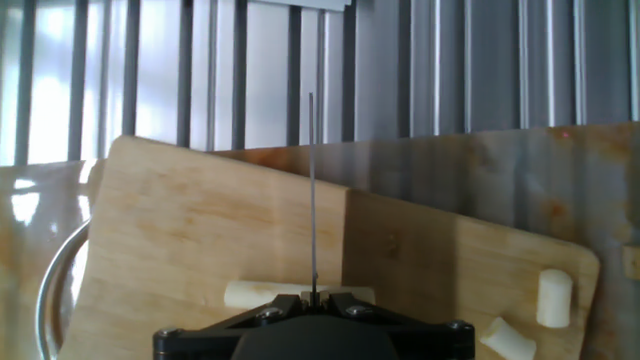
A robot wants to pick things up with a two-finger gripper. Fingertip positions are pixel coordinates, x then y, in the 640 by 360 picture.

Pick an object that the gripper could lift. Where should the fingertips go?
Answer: [[519, 293], [582, 297]]

